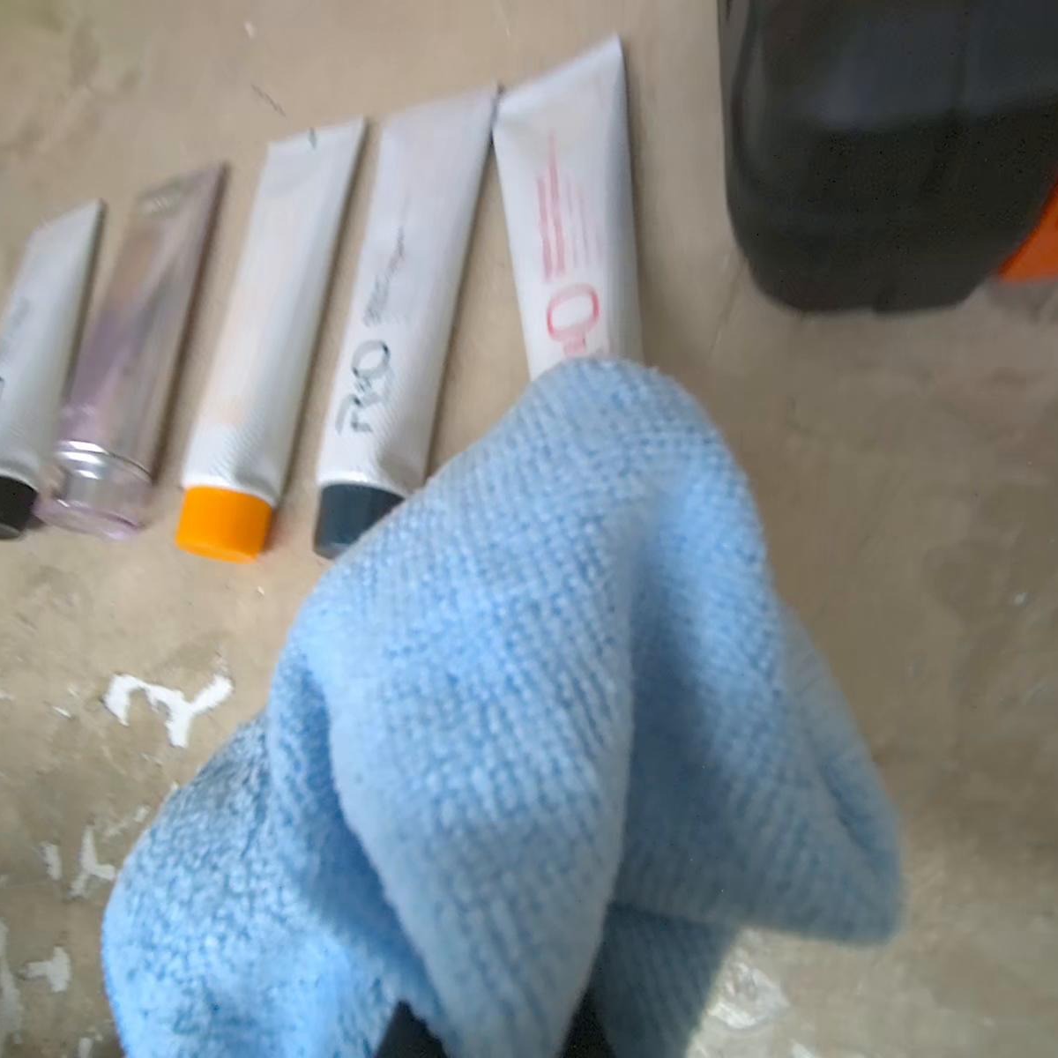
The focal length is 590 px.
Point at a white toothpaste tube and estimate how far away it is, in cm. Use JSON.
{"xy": [434, 141], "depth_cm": 21.7}
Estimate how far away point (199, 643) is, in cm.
22.4
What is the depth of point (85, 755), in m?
0.234
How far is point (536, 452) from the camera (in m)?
0.077
